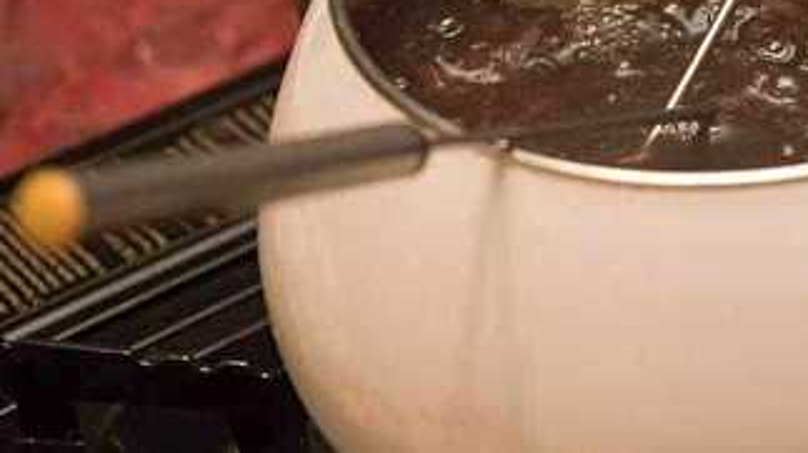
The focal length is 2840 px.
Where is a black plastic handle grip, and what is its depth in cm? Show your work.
Position in the image: (248, 173)
Edge pixels: (86, 201), (429, 146)
Apparent size = √((429 - 86)² + (201 - 146)²) = 347 px
True size ≈ 6.2 cm
Depth = focal length × true size / apparent size = 2840 × 6.2 / 347 = 50.7 cm
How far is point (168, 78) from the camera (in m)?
0.989
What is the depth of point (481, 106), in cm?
61.4
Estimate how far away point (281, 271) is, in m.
0.610
